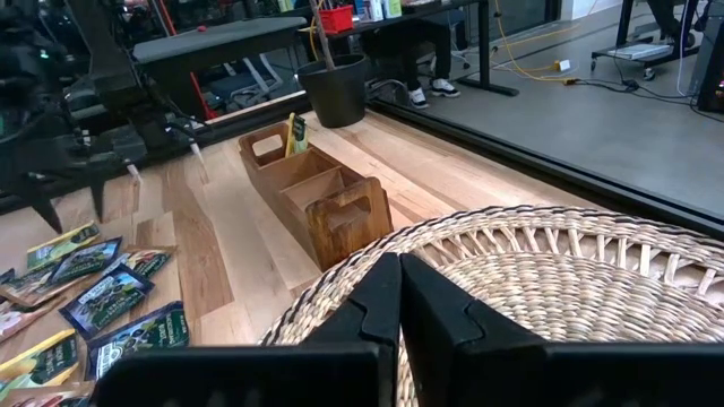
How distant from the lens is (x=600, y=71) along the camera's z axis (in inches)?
118.73

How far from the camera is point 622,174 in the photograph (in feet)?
5.898

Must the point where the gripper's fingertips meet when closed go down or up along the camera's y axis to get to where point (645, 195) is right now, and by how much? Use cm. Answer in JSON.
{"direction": "up", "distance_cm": 2.6}

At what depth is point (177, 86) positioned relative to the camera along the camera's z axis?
3.145 ft

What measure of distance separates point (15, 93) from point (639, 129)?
2649mm

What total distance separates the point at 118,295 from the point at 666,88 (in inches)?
130.13

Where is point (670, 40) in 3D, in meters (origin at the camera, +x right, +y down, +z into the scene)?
(2.420, -1.316, 2.918)

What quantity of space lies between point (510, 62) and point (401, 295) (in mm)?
4080

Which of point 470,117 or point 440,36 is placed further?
point 440,36

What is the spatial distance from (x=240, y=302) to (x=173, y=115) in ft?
1.678

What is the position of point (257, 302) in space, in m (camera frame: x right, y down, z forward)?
(-0.094, 0.083, 0.307)

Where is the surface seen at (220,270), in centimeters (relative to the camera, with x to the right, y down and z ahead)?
(-14.5, 6.5, 35.3)

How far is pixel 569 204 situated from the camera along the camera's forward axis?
33.6cm

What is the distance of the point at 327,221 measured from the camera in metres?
0.318

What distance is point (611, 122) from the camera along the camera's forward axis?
7.442 feet

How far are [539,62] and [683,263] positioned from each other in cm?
372.1

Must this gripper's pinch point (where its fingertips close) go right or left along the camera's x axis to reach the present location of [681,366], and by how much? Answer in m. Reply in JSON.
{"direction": "right", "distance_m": 0.019}

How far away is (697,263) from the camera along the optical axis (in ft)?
0.821

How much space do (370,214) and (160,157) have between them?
0.502 m

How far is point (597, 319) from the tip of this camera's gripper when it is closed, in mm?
189

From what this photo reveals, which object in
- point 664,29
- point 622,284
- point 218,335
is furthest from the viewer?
point 664,29

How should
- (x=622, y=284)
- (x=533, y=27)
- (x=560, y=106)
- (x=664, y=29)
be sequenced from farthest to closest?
(x=533, y=27) → (x=664, y=29) → (x=560, y=106) → (x=622, y=284)

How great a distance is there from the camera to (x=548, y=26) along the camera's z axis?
4.511m

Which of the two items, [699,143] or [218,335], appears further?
[699,143]

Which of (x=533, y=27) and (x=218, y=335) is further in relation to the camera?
(x=533, y=27)

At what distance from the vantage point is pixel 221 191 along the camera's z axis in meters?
0.505

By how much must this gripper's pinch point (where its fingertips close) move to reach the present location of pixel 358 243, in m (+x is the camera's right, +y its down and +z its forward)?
(-0.021, 0.019, 0.235)
